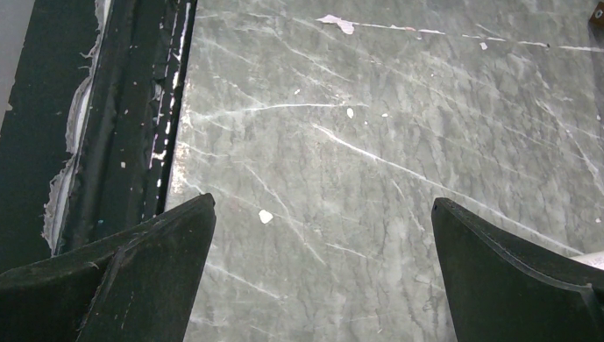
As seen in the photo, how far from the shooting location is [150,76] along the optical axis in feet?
1.010

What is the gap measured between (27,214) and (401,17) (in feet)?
1.076

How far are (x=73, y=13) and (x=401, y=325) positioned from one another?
34.9cm

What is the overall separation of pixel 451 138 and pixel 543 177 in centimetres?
8.6

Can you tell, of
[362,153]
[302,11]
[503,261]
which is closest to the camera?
[503,261]

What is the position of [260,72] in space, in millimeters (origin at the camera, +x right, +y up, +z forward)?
(-33, 81, 313)

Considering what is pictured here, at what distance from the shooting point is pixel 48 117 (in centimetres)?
29.3

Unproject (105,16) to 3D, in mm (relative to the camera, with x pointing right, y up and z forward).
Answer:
(-157, 124, 314)

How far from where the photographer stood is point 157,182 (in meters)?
0.290

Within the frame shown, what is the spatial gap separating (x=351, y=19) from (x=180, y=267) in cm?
27.4

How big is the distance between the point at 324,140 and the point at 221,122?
0.269ft

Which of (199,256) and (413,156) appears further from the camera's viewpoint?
(413,156)

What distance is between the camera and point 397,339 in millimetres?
271

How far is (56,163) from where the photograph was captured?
0.940ft

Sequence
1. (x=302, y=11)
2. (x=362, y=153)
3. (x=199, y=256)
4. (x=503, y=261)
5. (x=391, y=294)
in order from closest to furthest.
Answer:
(x=503, y=261) < (x=199, y=256) < (x=391, y=294) < (x=362, y=153) < (x=302, y=11)

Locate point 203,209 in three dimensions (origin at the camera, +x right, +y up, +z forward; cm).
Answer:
(-3.6, -1.4, 14.5)

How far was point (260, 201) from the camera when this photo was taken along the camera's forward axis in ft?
0.951

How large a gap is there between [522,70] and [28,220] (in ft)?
1.341

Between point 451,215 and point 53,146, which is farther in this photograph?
point 53,146

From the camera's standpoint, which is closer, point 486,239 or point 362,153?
point 486,239

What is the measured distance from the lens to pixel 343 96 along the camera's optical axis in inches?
12.25

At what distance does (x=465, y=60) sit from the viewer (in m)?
0.324

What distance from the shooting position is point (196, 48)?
1.036 ft
